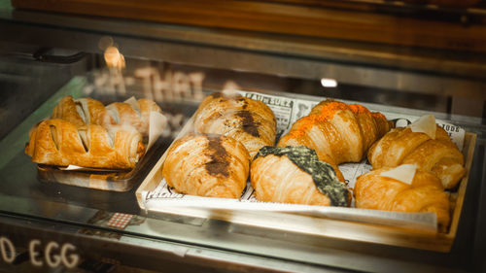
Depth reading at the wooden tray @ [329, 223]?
81.0 cm
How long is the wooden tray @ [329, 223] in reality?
39.4 cm
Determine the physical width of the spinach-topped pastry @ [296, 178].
7.5 cm
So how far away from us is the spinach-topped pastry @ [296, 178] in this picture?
83.7 cm
